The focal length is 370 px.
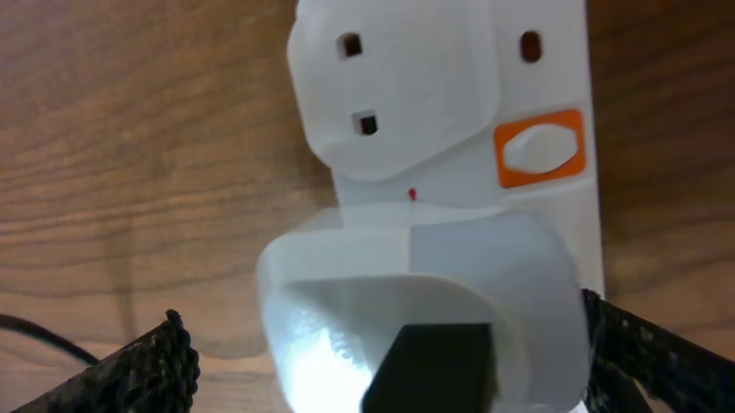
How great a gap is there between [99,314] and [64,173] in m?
0.072

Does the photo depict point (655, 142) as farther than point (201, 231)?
No

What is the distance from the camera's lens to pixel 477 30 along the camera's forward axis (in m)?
0.080

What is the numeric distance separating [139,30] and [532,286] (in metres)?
0.154

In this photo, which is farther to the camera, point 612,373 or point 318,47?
point 318,47

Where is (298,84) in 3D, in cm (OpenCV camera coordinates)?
(-1.6, -3.0, 9.2)

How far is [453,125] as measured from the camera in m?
0.086

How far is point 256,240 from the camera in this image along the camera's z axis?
0.147 m

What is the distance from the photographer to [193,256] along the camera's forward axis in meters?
0.158

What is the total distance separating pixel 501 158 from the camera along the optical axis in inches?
3.43

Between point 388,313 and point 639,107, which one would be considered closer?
point 388,313

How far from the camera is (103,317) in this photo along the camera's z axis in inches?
7.28

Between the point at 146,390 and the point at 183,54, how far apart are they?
0.362 ft

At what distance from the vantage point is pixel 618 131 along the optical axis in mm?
103

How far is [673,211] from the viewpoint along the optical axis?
0.343 feet

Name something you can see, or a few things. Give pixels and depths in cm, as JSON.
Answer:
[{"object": "orange switch", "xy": [540, 147], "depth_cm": 8.6}, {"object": "strip", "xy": [551, 69], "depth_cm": 8.2}, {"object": "adapter", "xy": [414, 287], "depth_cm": 6.6}]

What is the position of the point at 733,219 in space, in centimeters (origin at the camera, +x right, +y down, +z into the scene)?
(10.2, 0.4, 10.2)

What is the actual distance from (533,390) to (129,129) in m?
0.163
